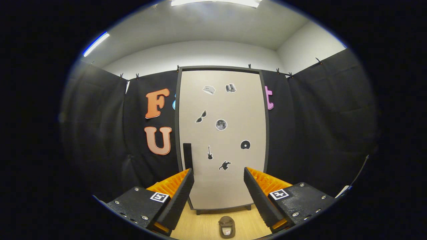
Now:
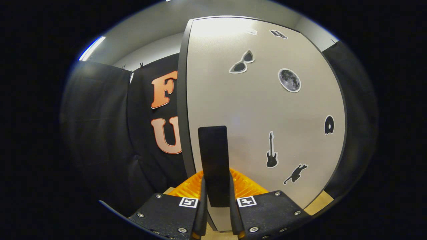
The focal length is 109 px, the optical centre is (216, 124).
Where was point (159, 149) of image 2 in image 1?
[149, 150]
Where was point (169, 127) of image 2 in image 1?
[159, 134]
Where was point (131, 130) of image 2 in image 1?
[126, 134]
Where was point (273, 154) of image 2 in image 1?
[210, 154]
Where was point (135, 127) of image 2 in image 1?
[130, 131]
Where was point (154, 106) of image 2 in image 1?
[148, 116]
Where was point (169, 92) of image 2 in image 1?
[160, 106]
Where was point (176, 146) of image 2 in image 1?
[164, 149]
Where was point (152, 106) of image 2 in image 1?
[146, 116]
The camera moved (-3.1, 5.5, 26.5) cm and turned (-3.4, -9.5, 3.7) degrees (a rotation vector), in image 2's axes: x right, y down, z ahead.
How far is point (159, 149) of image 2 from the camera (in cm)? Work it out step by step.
Same point in image 1: (149, 150)
Lens distortion: too large to triangulate
Estimated depth: about 78.2 cm
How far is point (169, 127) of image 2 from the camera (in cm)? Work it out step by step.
Same point in image 1: (159, 134)
Lens distortion: too large to triangulate
Estimated depth: about 75.6 cm
